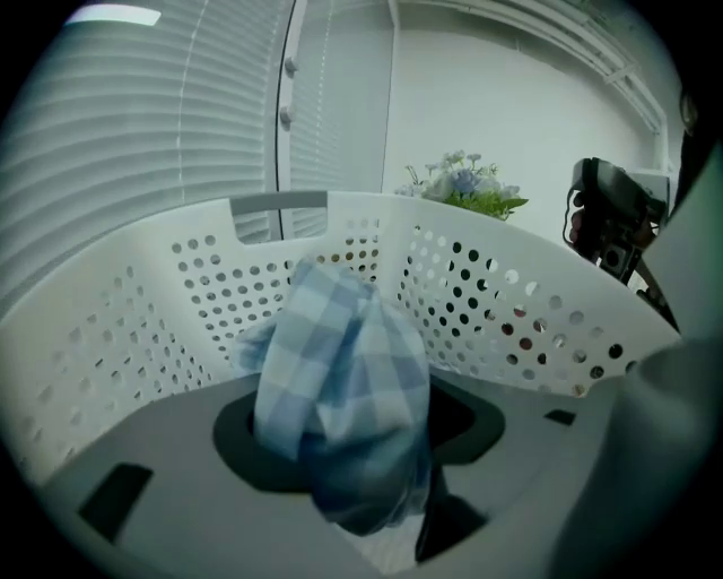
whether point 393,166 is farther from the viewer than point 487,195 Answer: Yes.
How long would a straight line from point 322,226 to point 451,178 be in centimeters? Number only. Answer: 39.0
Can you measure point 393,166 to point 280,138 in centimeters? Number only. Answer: 115.1
